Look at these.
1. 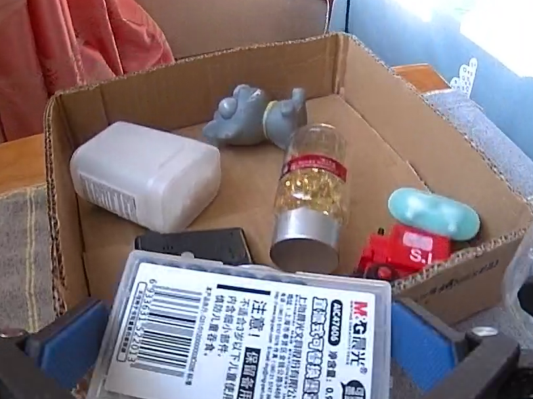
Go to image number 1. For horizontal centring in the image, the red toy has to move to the left.
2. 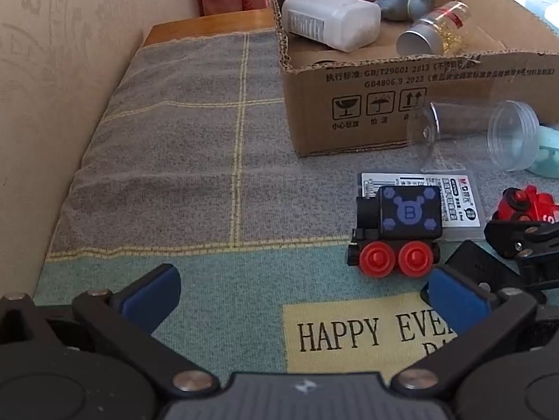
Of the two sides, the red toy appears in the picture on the right.
